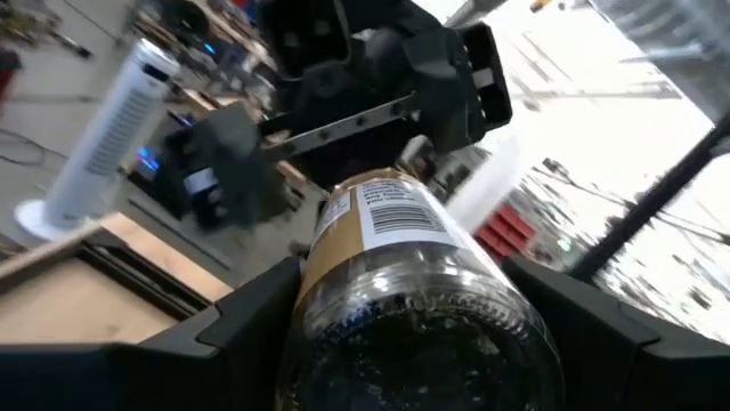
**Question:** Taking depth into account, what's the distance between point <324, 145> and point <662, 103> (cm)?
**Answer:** 382.5 cm

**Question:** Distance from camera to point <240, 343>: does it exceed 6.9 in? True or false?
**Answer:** False.

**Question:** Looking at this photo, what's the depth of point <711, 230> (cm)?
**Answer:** Looks like 317.7 cm.

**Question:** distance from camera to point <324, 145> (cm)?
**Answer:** Looks like 20.4 cm.

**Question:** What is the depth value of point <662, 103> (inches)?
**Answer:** 118.6 in from the camera.

